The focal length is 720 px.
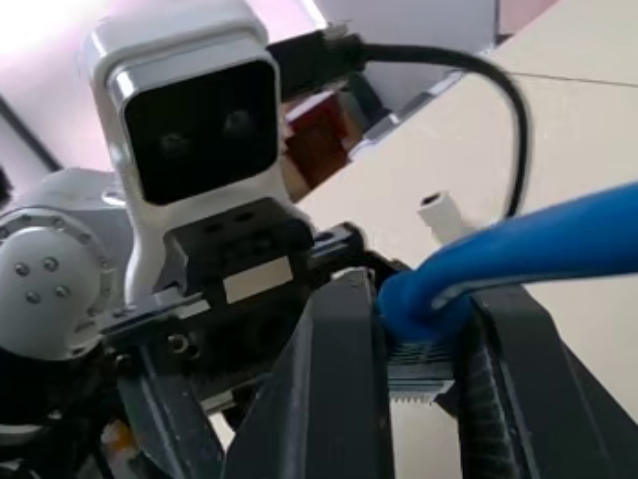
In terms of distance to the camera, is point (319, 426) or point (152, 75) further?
point (152, 75)

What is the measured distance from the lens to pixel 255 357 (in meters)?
0.190

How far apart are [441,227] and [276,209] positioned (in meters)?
0.280

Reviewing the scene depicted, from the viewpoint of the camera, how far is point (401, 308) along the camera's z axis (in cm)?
7.8

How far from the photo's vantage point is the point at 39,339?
277 millimetres

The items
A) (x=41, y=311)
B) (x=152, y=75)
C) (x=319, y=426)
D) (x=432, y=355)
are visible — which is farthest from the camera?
(x=41, y=311)

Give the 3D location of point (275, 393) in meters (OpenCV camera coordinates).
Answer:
(-0.004, 0.015, 0.070)

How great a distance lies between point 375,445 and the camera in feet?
0.206

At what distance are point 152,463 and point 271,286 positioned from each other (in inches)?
2.01

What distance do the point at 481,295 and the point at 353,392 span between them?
21 mm

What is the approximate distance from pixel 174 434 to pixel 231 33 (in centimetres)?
9.7

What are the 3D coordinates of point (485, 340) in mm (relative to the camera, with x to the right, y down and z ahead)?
(17, 11, 74)

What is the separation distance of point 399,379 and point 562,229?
0.041m

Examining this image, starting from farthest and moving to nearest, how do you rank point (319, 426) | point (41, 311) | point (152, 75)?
point (41, 311), point (152, 75), point (319, 426)

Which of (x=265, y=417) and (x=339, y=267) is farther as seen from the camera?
(x=339, y=267)

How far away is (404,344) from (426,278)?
1.3cm

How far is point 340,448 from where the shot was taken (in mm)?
62

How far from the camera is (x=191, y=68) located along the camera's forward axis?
0.170 m

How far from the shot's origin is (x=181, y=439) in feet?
0.550

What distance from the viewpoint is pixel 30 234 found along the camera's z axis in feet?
0.847

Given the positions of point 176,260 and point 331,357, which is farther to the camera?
point 176,260

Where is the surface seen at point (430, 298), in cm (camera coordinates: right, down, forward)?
(1.1, 0.6, 7.3)

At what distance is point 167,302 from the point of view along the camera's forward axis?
189 millimetres
